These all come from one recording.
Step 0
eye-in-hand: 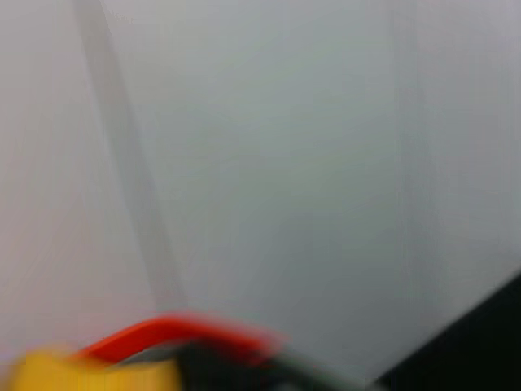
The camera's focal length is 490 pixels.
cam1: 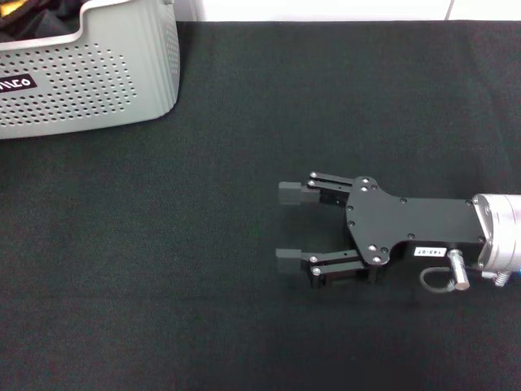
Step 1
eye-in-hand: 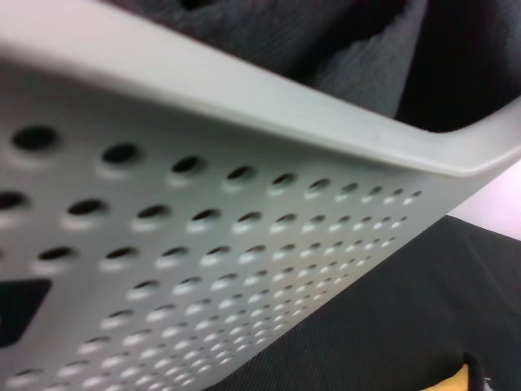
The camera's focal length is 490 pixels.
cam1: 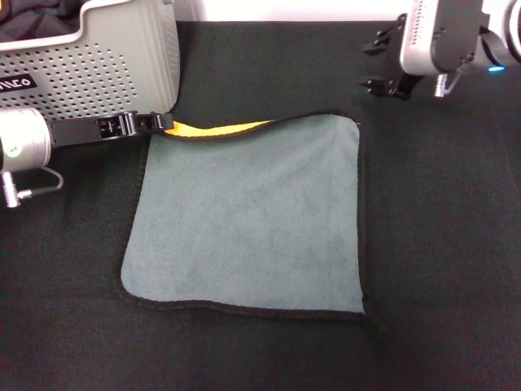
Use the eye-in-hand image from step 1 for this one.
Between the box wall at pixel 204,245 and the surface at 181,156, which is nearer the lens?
The surface at 181,156.

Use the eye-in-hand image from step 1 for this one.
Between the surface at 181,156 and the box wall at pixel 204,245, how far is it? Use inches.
1.1 in.

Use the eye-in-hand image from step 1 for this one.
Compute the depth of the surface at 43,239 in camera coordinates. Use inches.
2.6 in.

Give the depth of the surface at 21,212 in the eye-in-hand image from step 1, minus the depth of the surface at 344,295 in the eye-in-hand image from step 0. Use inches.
-21.8 in.

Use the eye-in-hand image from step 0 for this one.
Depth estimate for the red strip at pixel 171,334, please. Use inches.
18.7 in.

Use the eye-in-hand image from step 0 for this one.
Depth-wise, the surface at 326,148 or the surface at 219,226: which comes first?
The surface at 219,226.

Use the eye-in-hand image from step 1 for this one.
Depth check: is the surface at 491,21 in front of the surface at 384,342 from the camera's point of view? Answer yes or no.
Yes.

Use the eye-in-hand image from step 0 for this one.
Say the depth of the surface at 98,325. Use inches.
17.4 in.

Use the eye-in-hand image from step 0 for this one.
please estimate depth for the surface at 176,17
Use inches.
17.3 in.

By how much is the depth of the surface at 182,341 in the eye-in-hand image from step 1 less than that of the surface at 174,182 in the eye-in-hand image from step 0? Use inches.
12.9 in.

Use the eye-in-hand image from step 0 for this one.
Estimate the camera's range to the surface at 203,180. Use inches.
18.7 in.

